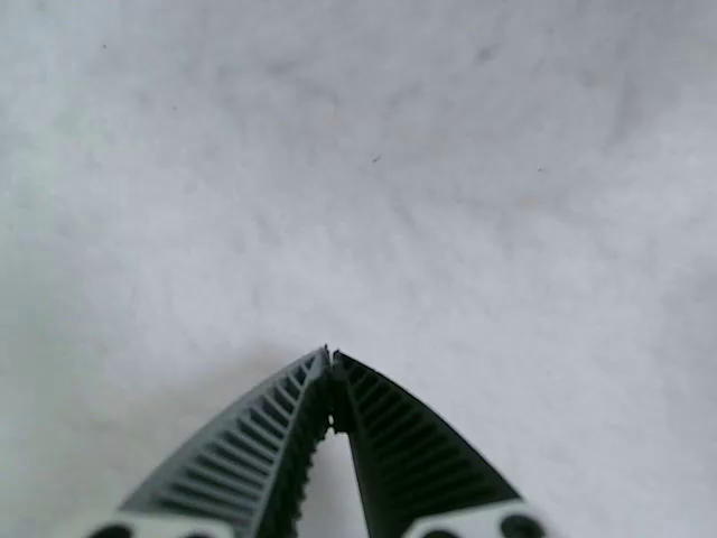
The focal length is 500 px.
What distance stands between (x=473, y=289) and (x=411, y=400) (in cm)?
4.5

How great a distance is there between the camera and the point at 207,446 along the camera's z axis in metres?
0.093

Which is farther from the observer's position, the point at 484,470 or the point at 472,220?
the point at 472,220

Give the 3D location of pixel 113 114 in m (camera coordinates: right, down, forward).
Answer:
(-0.080, -0.051, 0.166)

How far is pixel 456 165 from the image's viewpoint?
14.7 centimetres

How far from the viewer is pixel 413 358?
138 millimetres

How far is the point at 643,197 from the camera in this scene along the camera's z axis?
13.9 centimetres

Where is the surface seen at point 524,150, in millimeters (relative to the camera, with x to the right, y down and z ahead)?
(47, -34, 146)

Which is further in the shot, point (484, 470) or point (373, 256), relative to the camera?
point (373, 256)

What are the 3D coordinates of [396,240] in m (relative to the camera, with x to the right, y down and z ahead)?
(0.010, -0.009, 0.145)

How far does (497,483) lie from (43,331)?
139mm

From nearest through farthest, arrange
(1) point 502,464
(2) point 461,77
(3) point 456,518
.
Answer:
(3) point 456,518
(1) point 502,464
(2) point 461,77

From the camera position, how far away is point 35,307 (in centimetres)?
15.6

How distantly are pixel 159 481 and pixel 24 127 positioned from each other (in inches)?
5.63

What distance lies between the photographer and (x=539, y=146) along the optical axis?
0.145 metres

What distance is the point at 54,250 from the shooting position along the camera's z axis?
0.523 ft

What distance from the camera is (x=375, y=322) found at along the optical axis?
14.2 centimetres

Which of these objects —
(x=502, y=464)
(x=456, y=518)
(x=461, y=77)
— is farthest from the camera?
(x=461, y=77)

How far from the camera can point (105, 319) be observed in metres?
0.152

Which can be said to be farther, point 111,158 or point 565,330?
point 111,158

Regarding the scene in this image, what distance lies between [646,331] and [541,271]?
1.19 inches

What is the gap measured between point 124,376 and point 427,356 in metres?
0.088

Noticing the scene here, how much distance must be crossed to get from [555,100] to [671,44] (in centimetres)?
3.7
